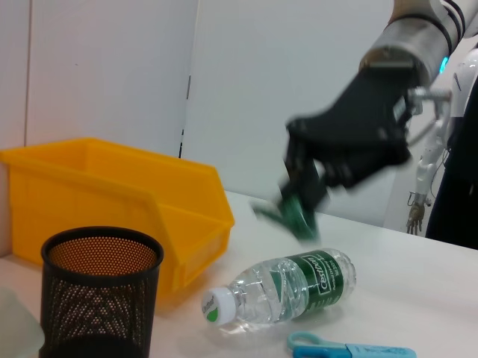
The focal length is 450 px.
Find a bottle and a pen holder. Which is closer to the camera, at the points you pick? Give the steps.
Bottle: at (280, 286), depth: about 42.8 cm
Pen holder: at (101, 291), depth: about 29.2 cm
Depths: 29.2 < 42.8
Answer: pen holder
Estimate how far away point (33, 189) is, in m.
0.464
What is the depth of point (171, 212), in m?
0.554
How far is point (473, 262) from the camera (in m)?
0.698
